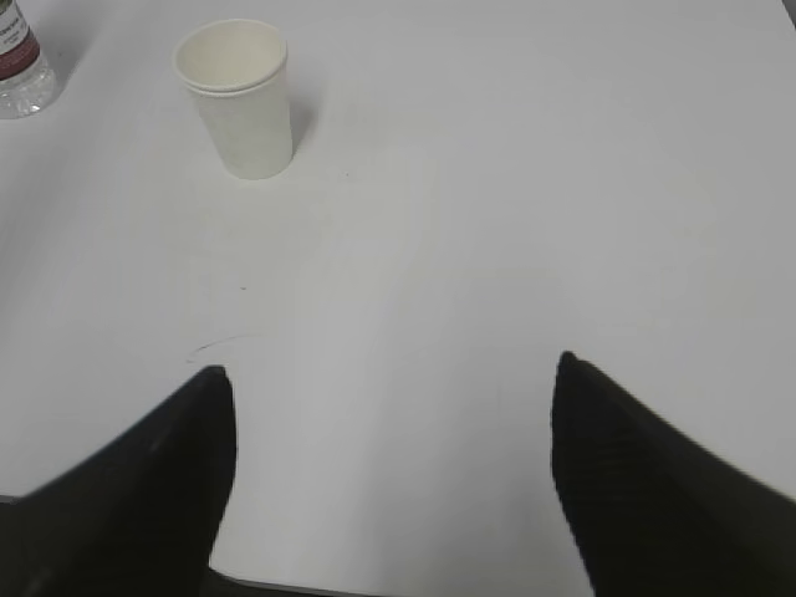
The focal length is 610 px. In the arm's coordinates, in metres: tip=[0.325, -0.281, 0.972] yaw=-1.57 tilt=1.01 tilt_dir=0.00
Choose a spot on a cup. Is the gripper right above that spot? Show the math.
Cup: at (236, 96)
Spot straight below the gripper: (391, 566)
Offset right in the image ≈ -0.091 m
Offset up in the image ≈ 0.253 m
Image right, in the arm's axes = (cos(yaw), sin(yaw)) = (cos(-1.57), sin(-1.57)) = (0.001, -1.000)
Image up, in the arm's axes = (-sin(yaw), cos(yaw)) = (1.000, 0.001)
Move = offset right · image right + offset up · image up = -0.091 · (0.001, -1.000) + 0.253 · (1.000, 0.001) = (0.253, 0.091) m
Target = tip + move = (0.325, -0.281) + (0.253, 0.091) = (0.578, -0.190) m
Distance to move = √(0.253² + 0.091²) = 0.269 m
Lined up (within 0.02 m)? 0.269 ≥ 0.02, so no
